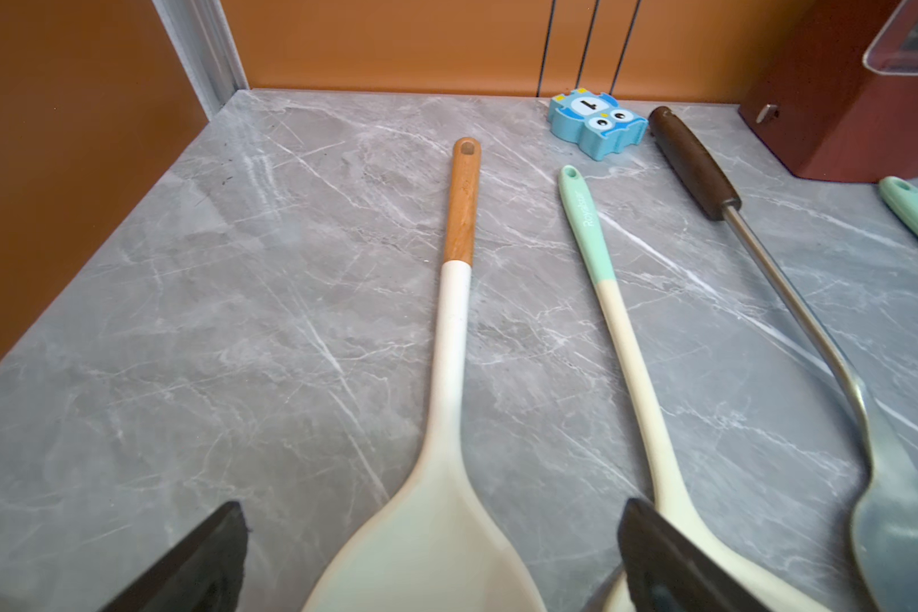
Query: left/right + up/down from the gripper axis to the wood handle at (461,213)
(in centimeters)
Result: 1.6 cm to the right; 2.6 cm up
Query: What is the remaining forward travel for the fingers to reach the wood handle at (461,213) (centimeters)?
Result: 17.7 cm
